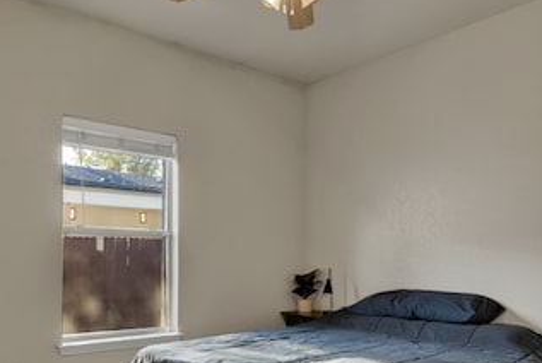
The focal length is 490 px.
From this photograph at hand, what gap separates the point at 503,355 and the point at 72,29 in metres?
3.22

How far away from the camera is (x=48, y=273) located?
2895mm

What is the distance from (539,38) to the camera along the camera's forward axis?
11.0 ft

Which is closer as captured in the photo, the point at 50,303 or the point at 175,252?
the point at 50,303

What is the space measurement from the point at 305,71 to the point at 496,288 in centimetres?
232

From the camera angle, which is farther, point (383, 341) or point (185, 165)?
point (185, 165)

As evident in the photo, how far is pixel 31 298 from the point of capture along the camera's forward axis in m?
2.80

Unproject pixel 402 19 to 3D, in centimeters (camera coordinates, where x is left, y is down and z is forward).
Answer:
(-84, -105, 358)

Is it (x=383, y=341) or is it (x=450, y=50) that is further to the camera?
(x=450, y=50)

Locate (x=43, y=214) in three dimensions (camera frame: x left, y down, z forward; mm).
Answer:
(1455, 211, 2919)

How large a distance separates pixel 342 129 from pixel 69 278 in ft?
8.58

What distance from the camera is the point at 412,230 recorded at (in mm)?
3821

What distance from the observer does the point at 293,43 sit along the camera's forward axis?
3.89 meters

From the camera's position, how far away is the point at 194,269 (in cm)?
367

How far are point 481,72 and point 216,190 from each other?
201 centimetres

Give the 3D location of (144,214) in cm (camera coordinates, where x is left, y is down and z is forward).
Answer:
(97, 26, 356)

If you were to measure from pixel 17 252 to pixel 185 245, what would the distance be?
4.11 ft

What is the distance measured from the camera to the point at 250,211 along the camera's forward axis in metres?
4.13

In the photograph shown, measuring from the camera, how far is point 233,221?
399 cm

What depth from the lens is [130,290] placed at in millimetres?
3411

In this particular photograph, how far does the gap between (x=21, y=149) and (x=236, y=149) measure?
5.77 ft
